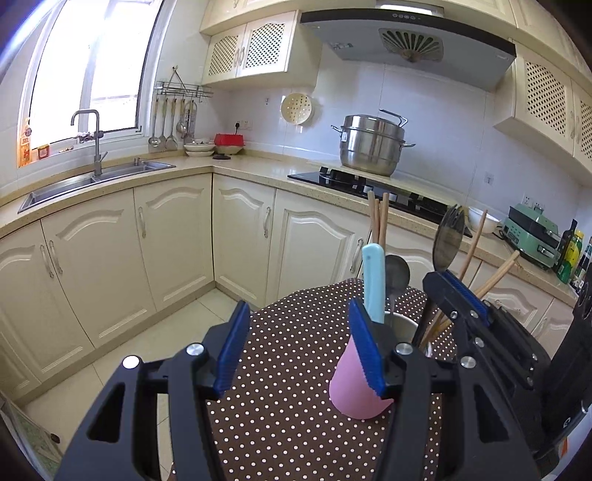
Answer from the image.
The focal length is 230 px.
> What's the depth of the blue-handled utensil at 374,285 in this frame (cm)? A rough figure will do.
I'd estimate 20 cm.
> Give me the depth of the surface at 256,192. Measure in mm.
942 mm.
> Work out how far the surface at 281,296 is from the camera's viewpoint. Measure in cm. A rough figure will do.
Close to 109 cm.
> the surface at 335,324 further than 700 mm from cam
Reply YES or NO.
NO
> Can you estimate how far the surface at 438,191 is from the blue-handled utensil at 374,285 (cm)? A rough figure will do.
That's roughly 104 cm.
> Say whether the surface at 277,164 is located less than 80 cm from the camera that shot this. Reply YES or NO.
NO
